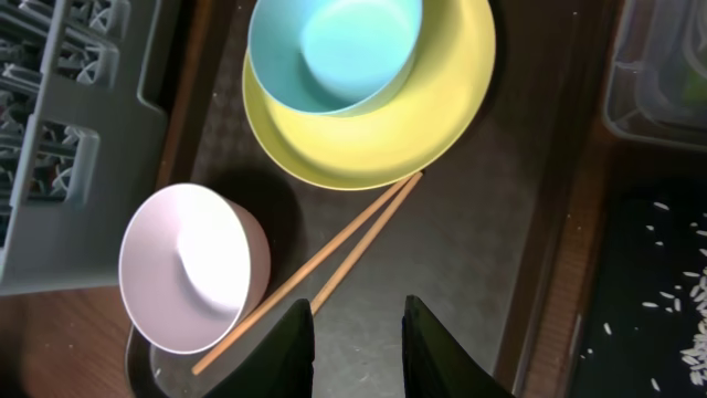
(1) For alignment with the bowl located at (x=333, y=45), what lateral step should the arm take? (Unit: meters)
Solution: 0.015 m to the left.
(2) Looking at this photo, what's the depth of the bowl located at (x=333, y=45)? (Unit: meters)
Solution: About 0.277 m.
